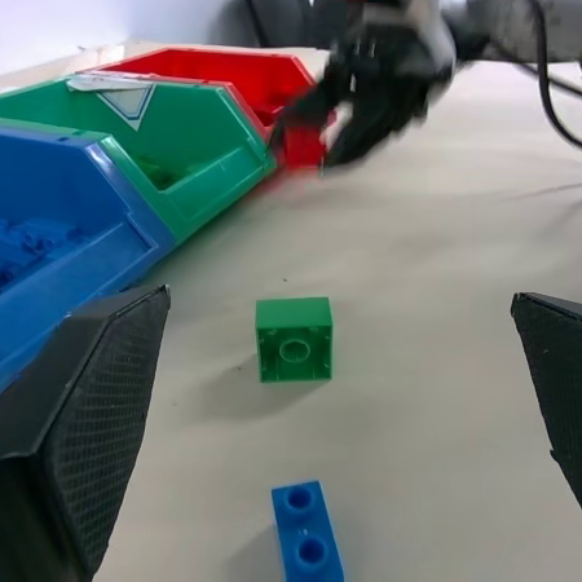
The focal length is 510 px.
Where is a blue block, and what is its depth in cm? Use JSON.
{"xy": [309, 550], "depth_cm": 14.4}
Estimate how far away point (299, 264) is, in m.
0.301
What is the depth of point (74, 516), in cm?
6.2
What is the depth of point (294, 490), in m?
0.157
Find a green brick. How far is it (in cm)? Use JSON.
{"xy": [295, 329], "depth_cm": 21.1}
